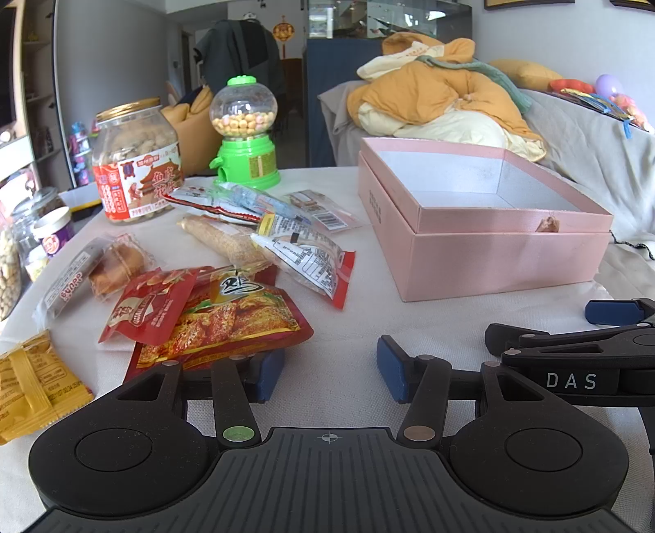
distance camera to the green candy dispenser seen at (245, 139):
0.34 meters
distance camera to the open pink box seen at (483, 250):
0.18 meters
distance camera to the peanut jar seen at (135, 163):
0.27 meters
distance camera to the white-and-red packet seen at (307, 258):
0.19 meters
distance camera to the spot at (224, 347):
0.14 meters
distance camera to the small red packet seen at (143, 308):
0.16 meters
distant one of the red spicy-strip packet seen at (229, 323), the cake packet seen at (98, 272):
The cake packet
the spot at (247, 125) range from camera:
0.32 meters
